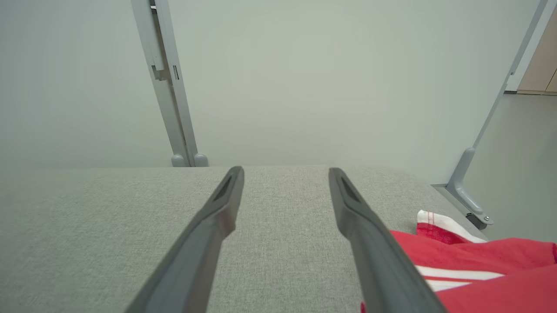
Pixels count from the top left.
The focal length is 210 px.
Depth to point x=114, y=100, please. approximately 581 millimeters
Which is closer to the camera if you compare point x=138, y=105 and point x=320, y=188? point x=320, y=188
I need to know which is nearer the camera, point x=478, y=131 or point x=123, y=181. point x=123, y=181
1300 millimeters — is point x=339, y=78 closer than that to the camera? yes
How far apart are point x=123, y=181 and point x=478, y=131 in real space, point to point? approximately 999 millimeters
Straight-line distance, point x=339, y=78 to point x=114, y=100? approximately 627 millimeters
